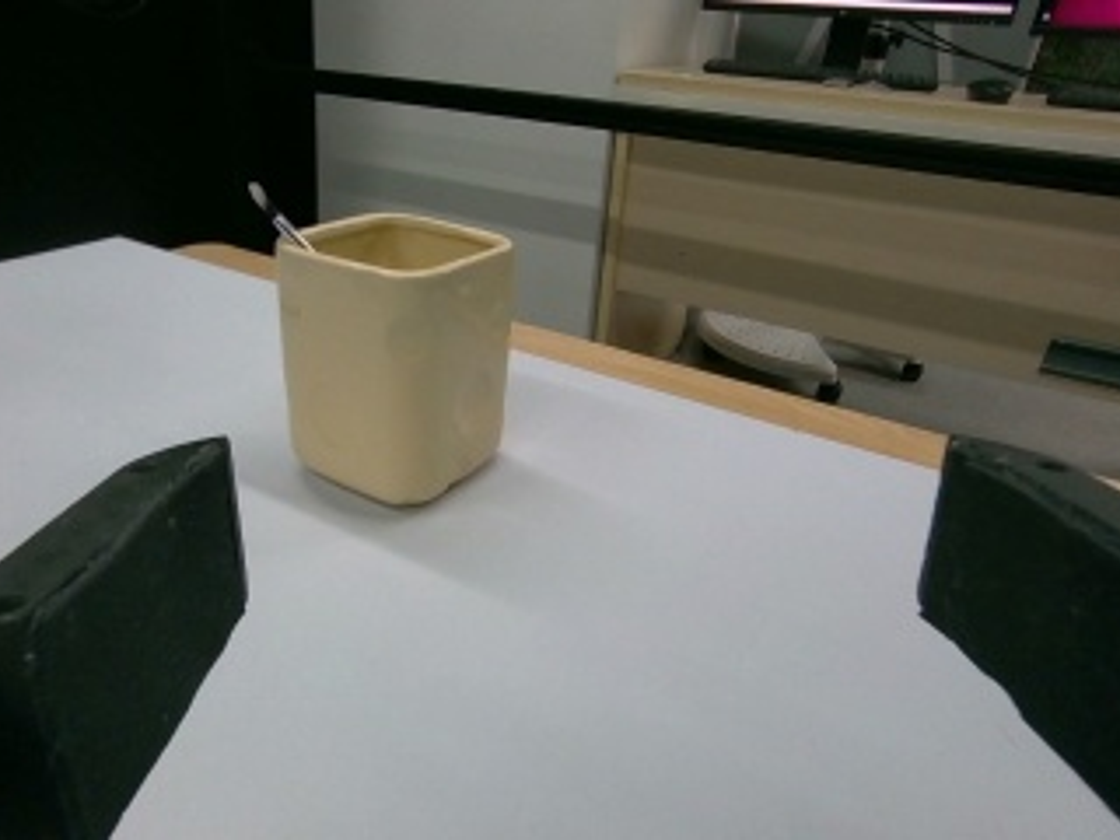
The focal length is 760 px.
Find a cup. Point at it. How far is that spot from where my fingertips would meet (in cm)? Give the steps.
Where the fingertips would meet: at (576, 477), depth ≈ 11.2 cm
Cup: at (397, 355), depth ≈ 29.2 cm
Forward = object depth − fingertip depth = 29.2 − 11.2 = 18.0 cm
Right of the fingertips ≈ -5.4 cm
Down from the fingertips ≈ -3.4 cm
Distance = √(forward² + right² + down²) = √(18.0² + (-5.4)² + (-3.4)²) = 19.1 cm
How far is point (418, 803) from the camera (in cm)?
21.1
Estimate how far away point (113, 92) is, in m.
1.45
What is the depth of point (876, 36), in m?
1.66
